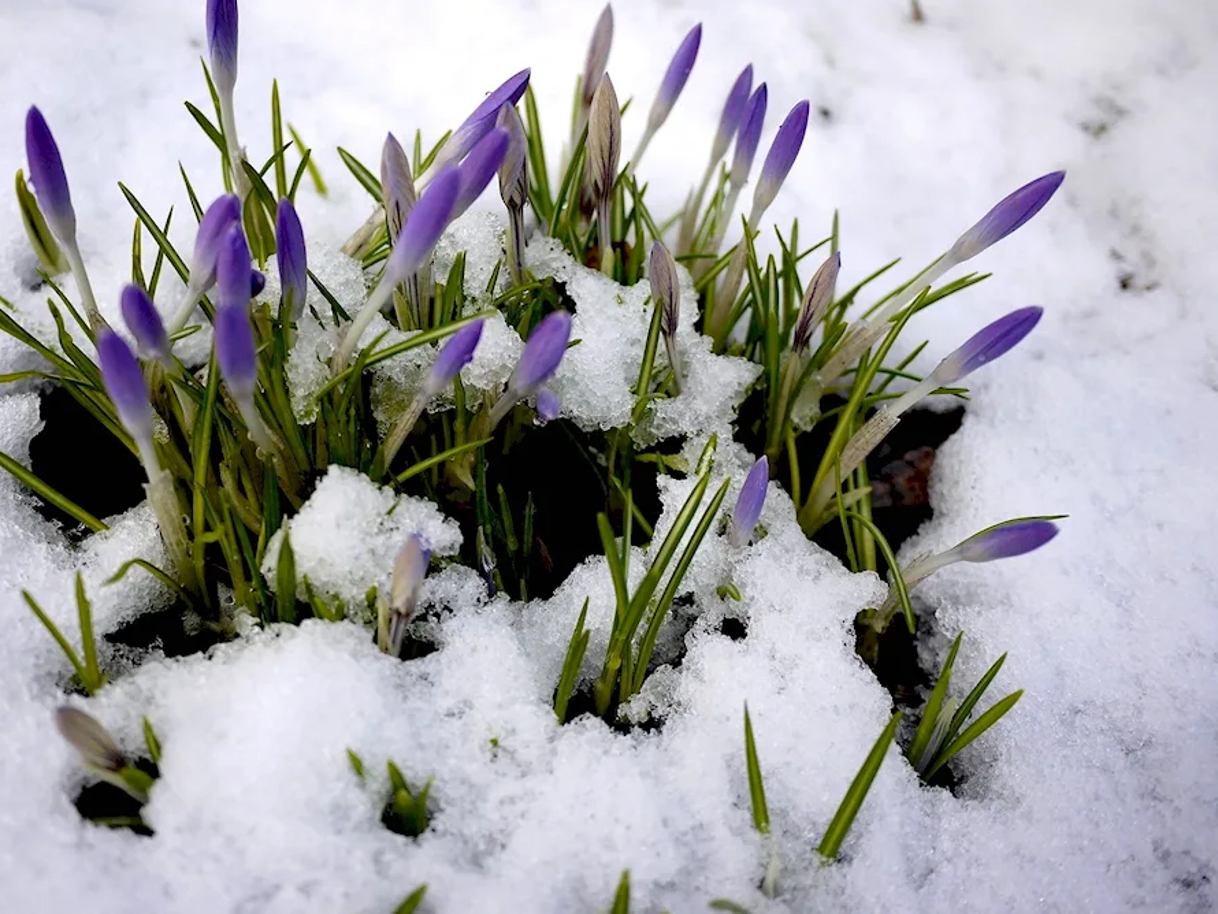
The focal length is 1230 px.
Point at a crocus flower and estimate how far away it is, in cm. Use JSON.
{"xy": [940, 378], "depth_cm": 33.0}
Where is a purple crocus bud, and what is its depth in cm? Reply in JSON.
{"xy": [49, 178], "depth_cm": 29.8}
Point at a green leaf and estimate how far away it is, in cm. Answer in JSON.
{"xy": [29, 479], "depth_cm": 31.6}
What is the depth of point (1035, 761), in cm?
32.6
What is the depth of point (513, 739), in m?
0.306
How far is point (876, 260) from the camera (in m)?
0.447
